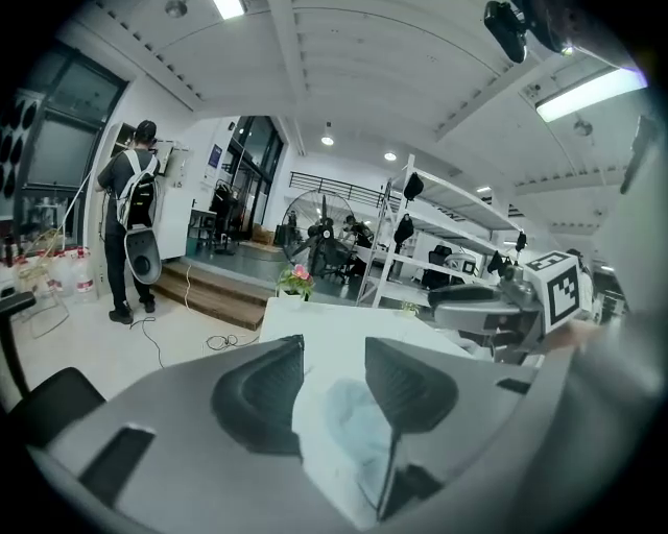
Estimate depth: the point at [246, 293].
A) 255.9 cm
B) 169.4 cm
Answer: B) 169.4 cm
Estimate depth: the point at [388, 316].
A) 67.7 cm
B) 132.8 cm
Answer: A) 67.7 cm
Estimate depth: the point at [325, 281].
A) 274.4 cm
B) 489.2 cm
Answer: A) 274.4 cm
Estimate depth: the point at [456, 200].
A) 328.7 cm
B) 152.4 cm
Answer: B) 152.4 cm
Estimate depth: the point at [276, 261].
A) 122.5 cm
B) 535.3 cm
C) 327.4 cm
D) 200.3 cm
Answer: C) 327.4 cm
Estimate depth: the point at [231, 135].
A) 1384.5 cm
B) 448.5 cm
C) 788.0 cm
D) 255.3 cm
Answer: D) 255.3 cm
